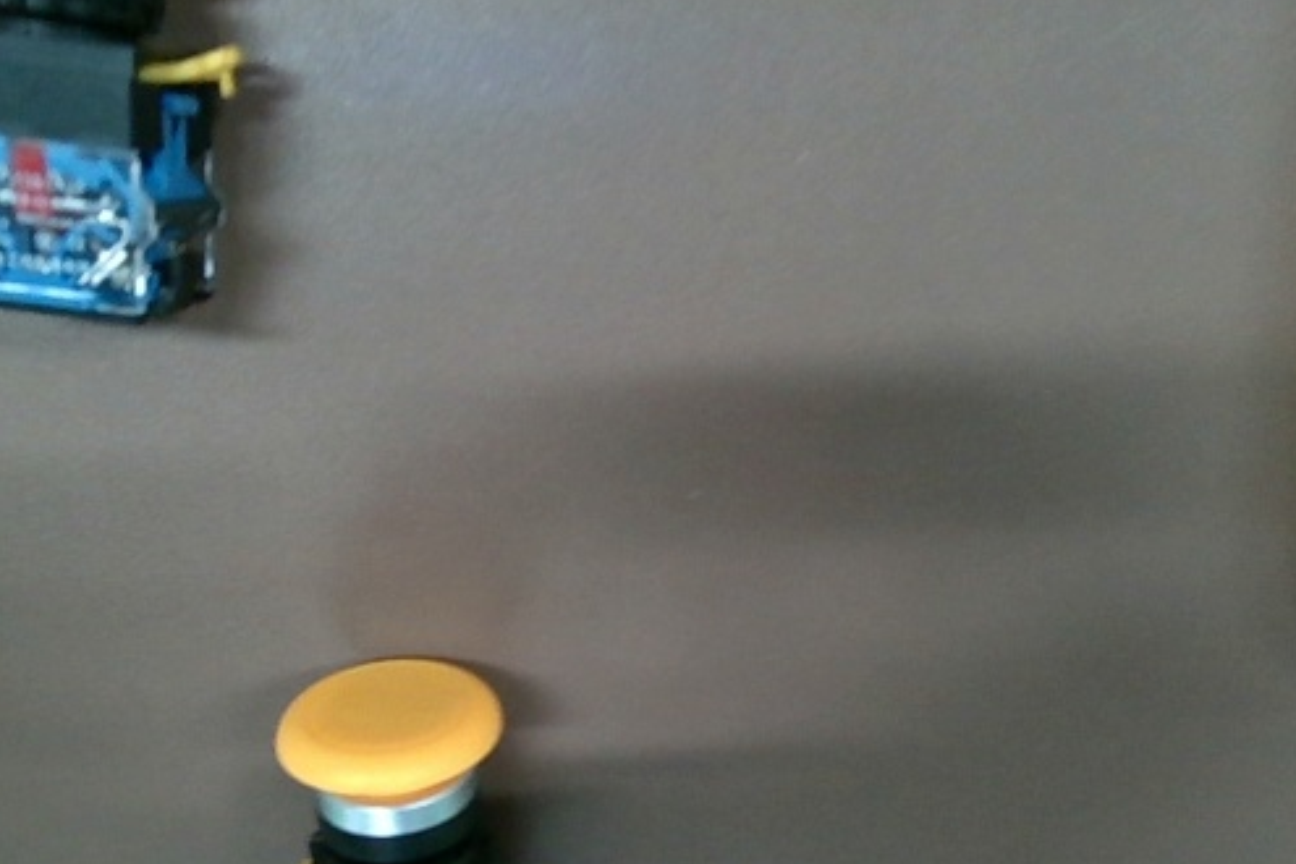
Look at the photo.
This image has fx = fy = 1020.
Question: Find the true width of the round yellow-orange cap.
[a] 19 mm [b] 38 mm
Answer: b

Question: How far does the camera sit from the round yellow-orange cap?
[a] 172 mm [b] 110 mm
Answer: a

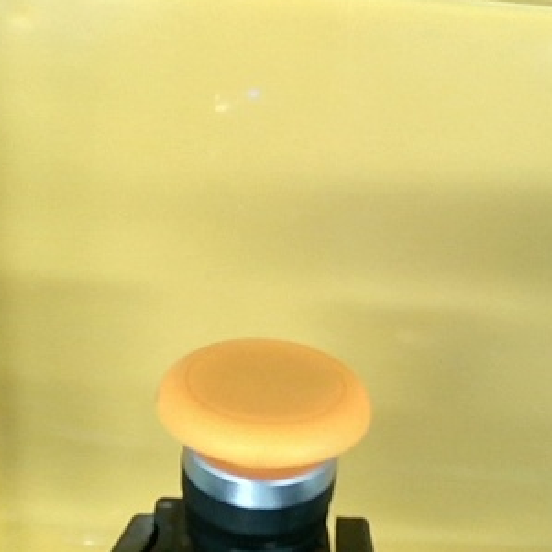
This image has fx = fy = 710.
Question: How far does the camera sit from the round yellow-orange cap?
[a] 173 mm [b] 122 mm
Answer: b

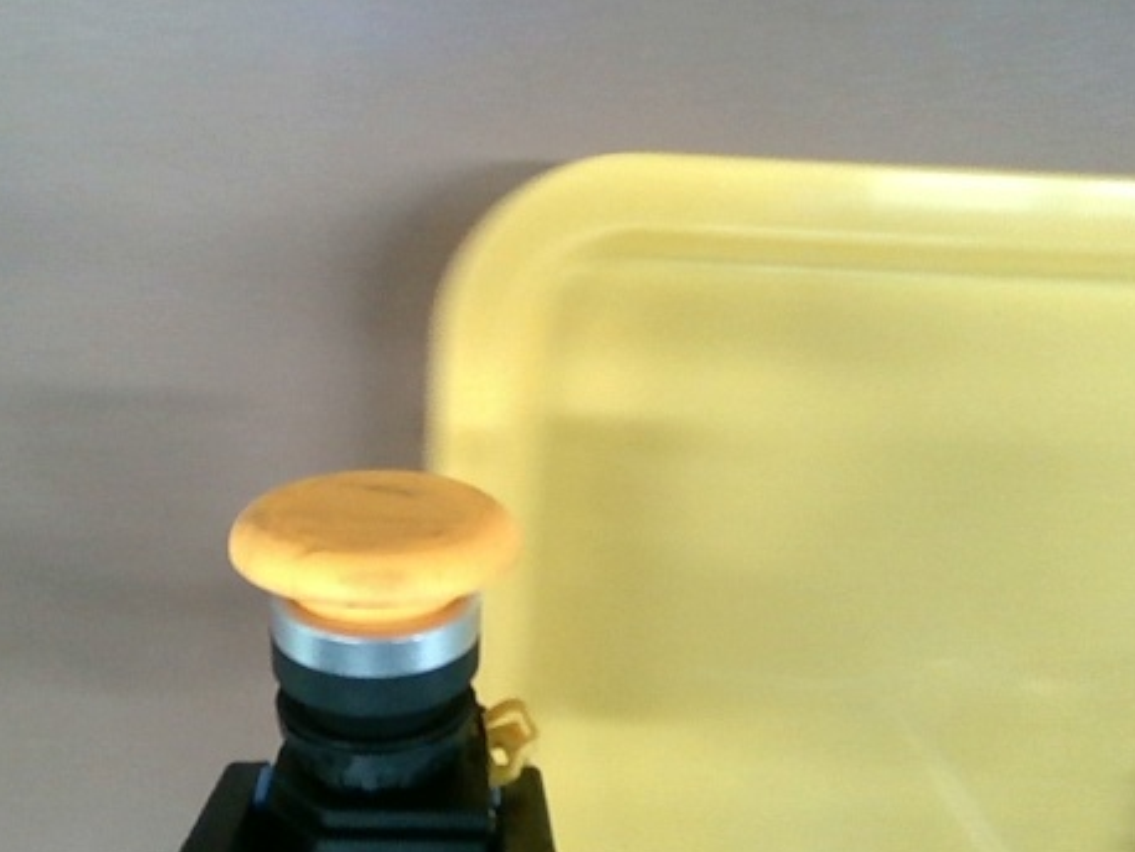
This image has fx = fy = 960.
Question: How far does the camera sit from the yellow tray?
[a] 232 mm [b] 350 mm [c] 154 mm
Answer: a

